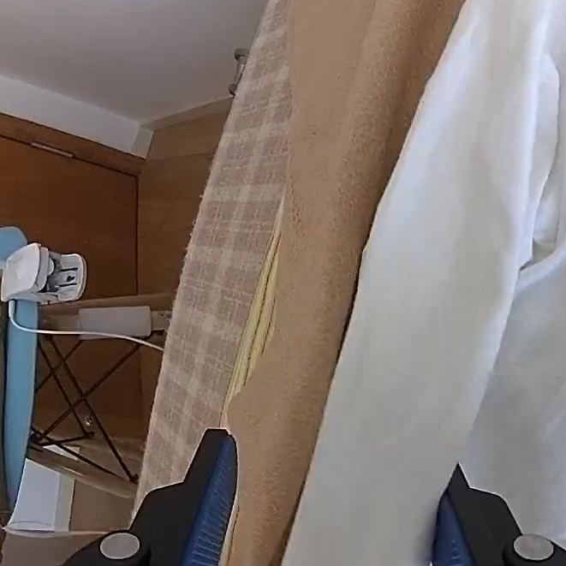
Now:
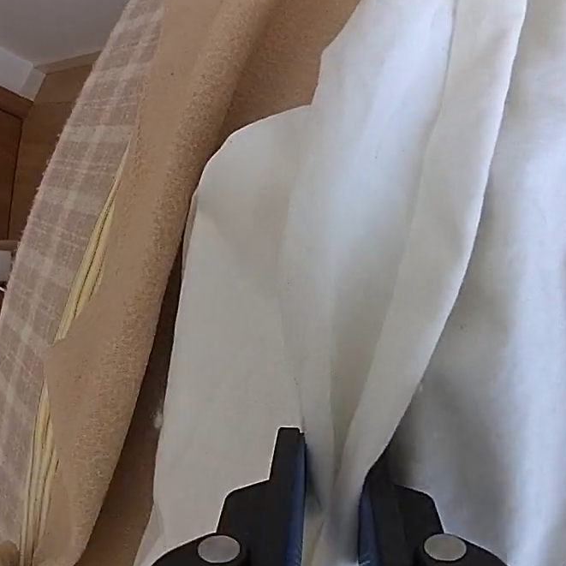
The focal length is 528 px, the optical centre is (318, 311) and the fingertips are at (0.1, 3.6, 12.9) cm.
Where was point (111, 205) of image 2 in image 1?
[274, 262]
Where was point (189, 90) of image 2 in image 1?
[340, 148]
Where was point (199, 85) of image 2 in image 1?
[351, 143]
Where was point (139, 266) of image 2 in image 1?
[311, 317]
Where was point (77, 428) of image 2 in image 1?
[255, 468]
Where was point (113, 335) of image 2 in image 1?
[289, 381]
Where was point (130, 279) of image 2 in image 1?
[303, 329]
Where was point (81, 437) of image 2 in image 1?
[259, 476]
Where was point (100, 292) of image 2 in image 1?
[273, 343]
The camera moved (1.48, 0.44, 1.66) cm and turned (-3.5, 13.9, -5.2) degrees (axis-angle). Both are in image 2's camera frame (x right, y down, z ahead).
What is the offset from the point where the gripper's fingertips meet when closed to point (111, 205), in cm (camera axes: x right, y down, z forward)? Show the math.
In image 1: (274, 262)
Lens distortion: too large to triangulate
Depth ≈ 22.8 cm
Right of the camera ≈ -9.6 cm
Down from the camera ≈ -4.9 cm
Offset = (right, down, depth) − fingertips = (-9.6, -4.9, 22.8) − (0.1, 3.6, 12.9) = (-9.7, -8.5, 9.9) cm
If I closed now, would that point be between the fingertips? no
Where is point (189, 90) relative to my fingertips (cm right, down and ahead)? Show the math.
In image 1: (340, 148)
Lens distortion: too large to triangulate
Depth ≈ 16.1 cm
Right of the camera ≈ -4.3 cm
Down from the camera ≈ -7.4 cm
Offset = (right, down, depth) − fingertips = (-4.3, -7.4, 16.1) − (0.1, 3.6, 12.9) = (-4.4, -11.0, 3.2) cm
If I closed now, would that point be between the fingertips? no
